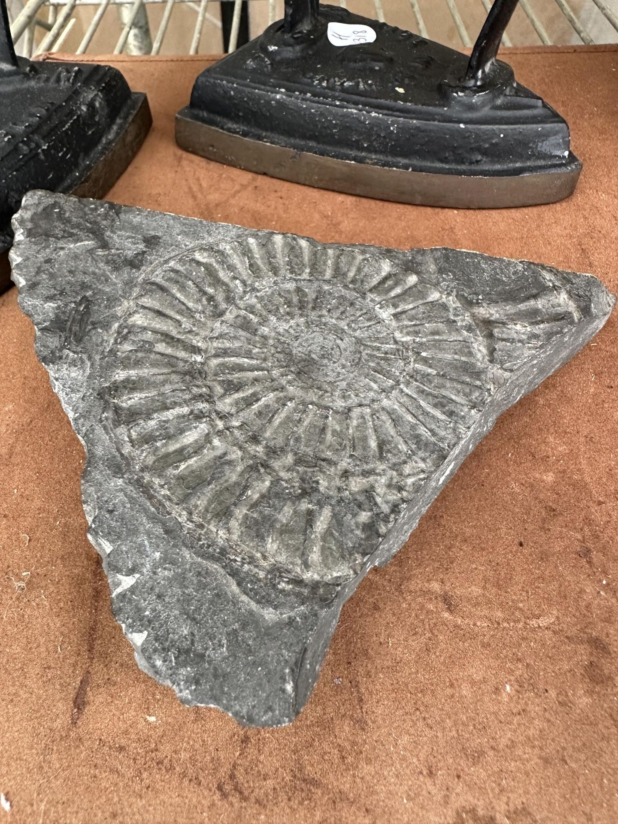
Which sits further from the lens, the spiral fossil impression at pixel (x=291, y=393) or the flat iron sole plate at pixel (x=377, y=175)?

The flat iron sole plate.

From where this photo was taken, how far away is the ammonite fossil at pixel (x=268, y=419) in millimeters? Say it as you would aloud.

Two hundred sixty millimetres.

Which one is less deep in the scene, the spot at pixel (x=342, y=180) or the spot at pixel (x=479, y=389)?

The spot at pixel (x=479, y=389).

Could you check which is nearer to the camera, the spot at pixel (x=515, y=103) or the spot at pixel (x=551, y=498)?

The spot at pixel (x=551, y=498).

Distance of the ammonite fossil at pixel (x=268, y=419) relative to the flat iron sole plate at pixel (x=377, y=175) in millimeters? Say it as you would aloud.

One hundred forty-three millimetres.

